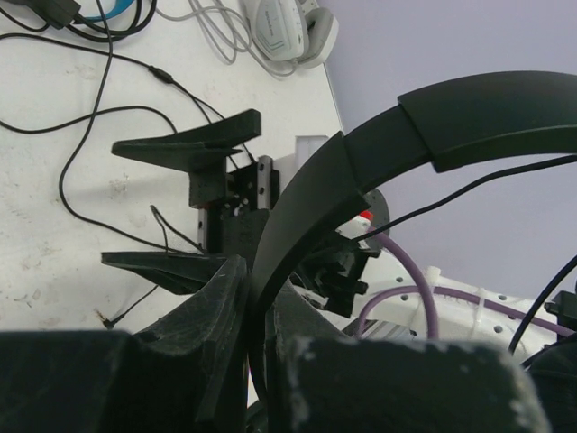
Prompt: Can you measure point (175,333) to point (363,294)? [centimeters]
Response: 33 cm.

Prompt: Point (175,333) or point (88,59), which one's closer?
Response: Point (175,333).

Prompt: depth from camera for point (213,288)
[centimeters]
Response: 11 cm.

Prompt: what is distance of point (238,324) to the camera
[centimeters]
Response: 9 cm.

